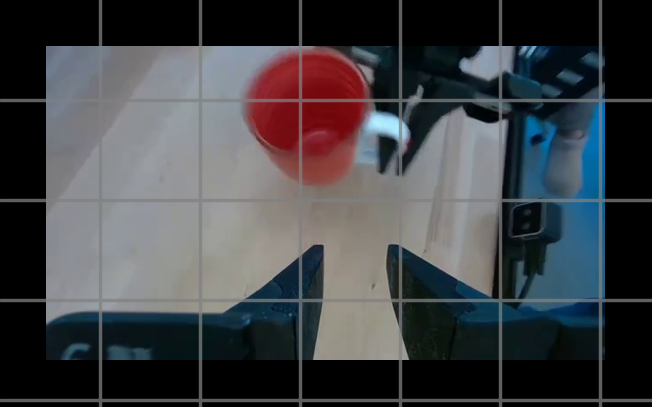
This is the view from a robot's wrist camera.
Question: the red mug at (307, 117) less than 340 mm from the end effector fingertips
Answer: yes

